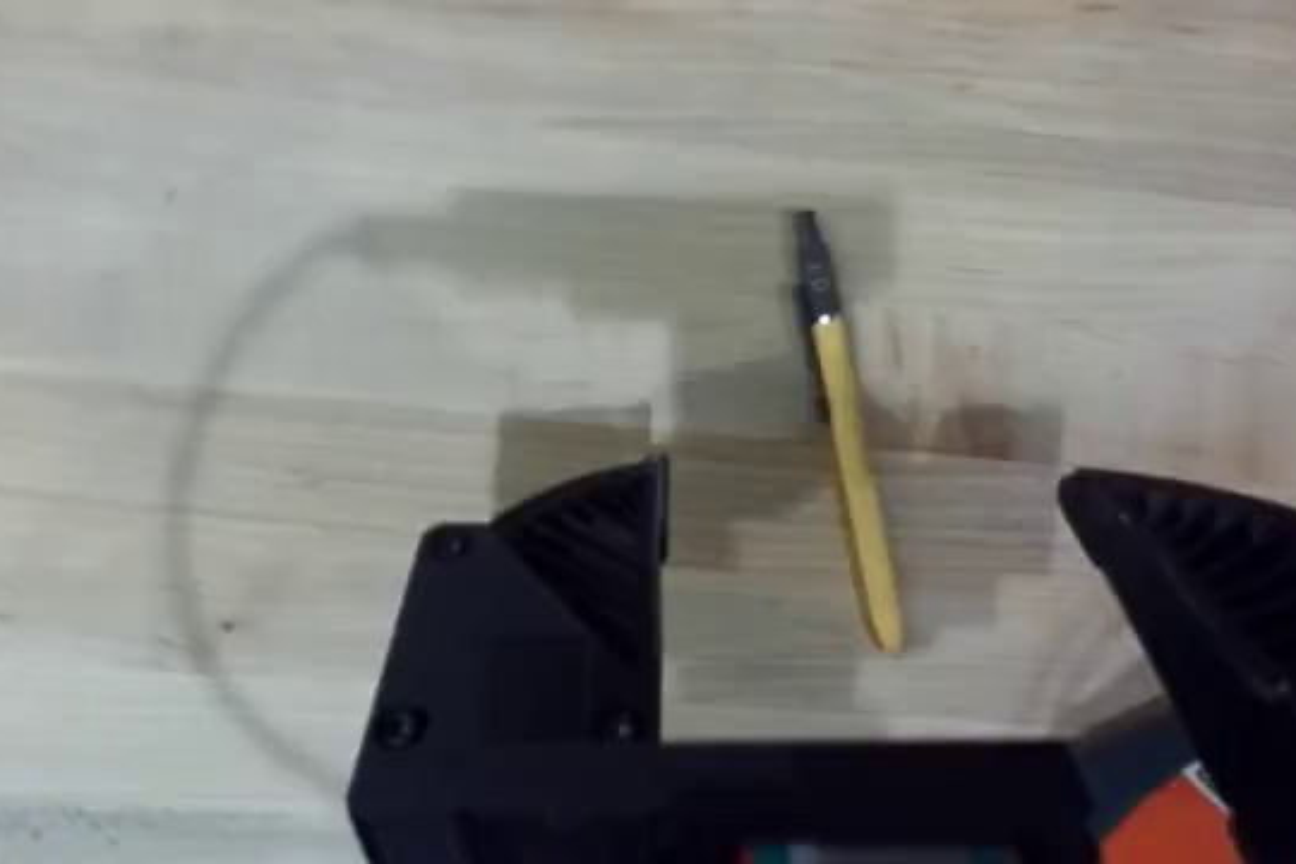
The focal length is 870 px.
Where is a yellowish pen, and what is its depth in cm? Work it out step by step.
Position in the image: (853, 469)
Opposite edges: (803, 212), (887, 651)
Span in pixels = sqrt((887 - 803)**2 + (651 - 212)**2) = 447 px
Physical span ~ 14.6 cm
Depth = focal length * physical span / span in pixels = 870 * 14.6 / 447 = 28.4 cm
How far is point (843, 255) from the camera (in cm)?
28.3
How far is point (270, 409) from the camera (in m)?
0.27
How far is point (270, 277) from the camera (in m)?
0.27
